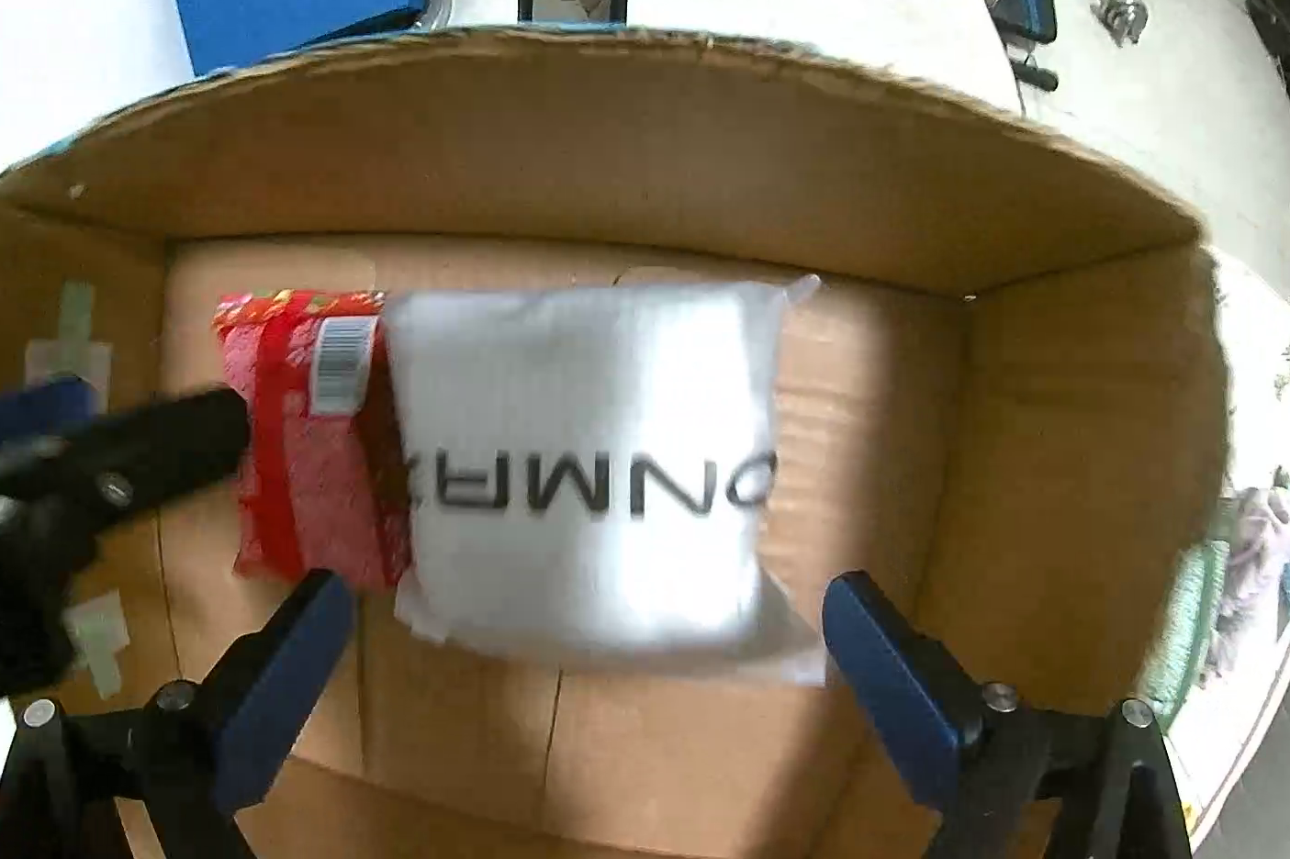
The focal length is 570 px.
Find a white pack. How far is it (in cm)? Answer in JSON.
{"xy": [592, 462], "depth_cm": 11.2}
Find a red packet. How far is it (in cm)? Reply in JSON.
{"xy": [322, 478], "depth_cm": 14.9}
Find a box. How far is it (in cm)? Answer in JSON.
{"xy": [1001, 374], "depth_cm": 12.6}
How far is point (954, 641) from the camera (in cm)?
12.8
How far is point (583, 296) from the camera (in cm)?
12.6
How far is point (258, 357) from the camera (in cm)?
14.7
